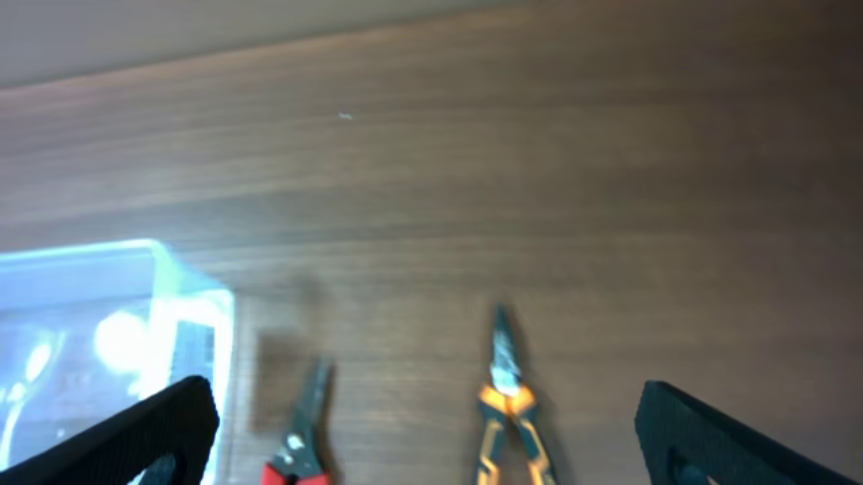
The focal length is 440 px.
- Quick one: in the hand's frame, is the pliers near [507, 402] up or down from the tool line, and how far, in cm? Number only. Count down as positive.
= 15.4
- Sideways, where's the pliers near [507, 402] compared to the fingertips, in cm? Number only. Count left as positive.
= -5.4
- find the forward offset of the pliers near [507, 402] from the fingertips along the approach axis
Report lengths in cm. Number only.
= 15.5
